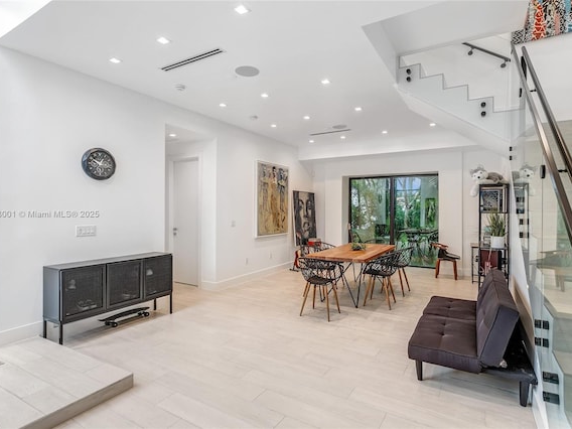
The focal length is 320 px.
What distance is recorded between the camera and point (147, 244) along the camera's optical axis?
4704 millimetres

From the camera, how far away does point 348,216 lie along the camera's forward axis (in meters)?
9.15

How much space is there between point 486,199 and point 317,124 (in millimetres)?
3382

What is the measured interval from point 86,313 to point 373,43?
4.15m

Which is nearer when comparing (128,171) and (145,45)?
(145,45)

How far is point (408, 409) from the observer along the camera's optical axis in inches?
92.3

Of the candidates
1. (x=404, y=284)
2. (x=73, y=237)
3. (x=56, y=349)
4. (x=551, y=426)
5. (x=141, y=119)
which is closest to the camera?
(x=551, y=426)

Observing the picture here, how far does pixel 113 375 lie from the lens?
268cm

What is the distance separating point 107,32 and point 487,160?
291 inches

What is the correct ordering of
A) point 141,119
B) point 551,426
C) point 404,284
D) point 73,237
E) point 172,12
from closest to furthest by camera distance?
1. point 551,426
2. point 172,12
3. point 73,237
4. point 141,119
5. point 404,284

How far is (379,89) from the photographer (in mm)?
4335

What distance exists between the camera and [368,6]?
256 centimetres

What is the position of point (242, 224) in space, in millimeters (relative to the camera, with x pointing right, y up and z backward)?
(-885, -193, -6577)

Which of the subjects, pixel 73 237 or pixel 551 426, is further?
pixel 73 237

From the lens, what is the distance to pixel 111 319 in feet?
13.6

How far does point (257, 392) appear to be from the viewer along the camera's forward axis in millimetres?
2585

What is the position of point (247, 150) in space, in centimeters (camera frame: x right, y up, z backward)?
(-80, 133, -670)

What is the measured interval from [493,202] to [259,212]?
447cm

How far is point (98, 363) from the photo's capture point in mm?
2908

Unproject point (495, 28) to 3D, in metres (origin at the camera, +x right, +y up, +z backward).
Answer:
(2.36, 2.09, -3.58)

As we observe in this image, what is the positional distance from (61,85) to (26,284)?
2.26 meters

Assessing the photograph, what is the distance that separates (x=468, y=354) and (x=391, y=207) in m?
6.36

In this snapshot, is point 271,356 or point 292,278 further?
point 292,278
